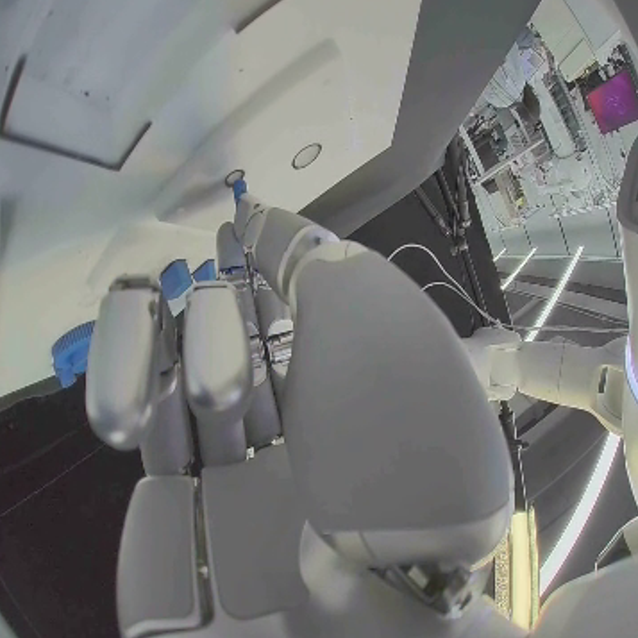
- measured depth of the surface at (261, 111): 3.5 inches
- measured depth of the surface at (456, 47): 4.3 inches
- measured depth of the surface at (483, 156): 96.0 inches
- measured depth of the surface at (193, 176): 4.0 inches
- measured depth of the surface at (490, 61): 5.6 inches
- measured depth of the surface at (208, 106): 2.8 inches
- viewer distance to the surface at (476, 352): 15.3 inches
